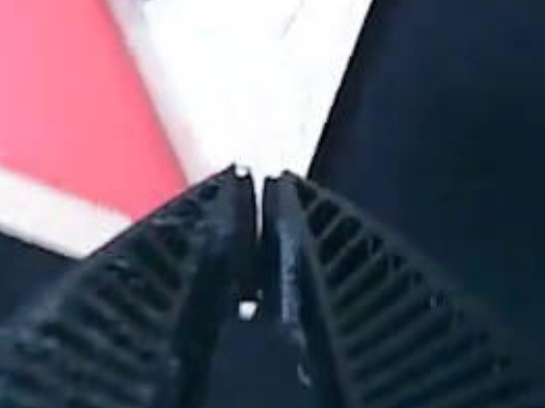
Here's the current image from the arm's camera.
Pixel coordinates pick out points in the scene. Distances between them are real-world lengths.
Q1. Please estimate how far pixel (236,30) lies from pixel (373,100). No need to be exact. Tell me briefly.
A1. Straight-line distance, pixel (236,30) to pixel (373,100): 28 mm.

Q2. What's the depth to pixel (236,363)? No need to be exact. Use a full sentence.
A2. Looking through the camera, pixel (236,363) is about 181 mm away.

Q3. How far is pixel (236,30) from where the picture was taken? No need to be exact. Use a full sentence.
A3. Pixel (236,30) sits 171 mm from the camera.

Q4. Could you estimate how far pixel (5,202) is from the camera? No need to be exact. Use a full sentence.
A4. Pixel (5,202) lies at roughly 176 mm from the camera.

Q5. distance between pixel (213,153) and pixel (165,13)? No need to be exact. Use a full sentence.
A5. The segment joining pixel (213,153) and pixel (165,13) has a length of 27 mm.

Q6. Determine the distance from pixel (236,363) to pixel (5,202). No need to be exact. Use a full sentence.
A6. Taking depth into account, pixel (236,363) and pixel (5,202) are 51 mm apart.

Q7. Let me know the depth of pixel (213,153). No need to be exact. Use a full sentence.
A7. The range from the camera to pixel (213,153) is 175 mm.

Q8. Checking: how far is pixel (373,100) from my camera right now? No need to be exact. Use a full sentence.
A8. The camera sees pixel (373,100) at a depth of 172 mm.

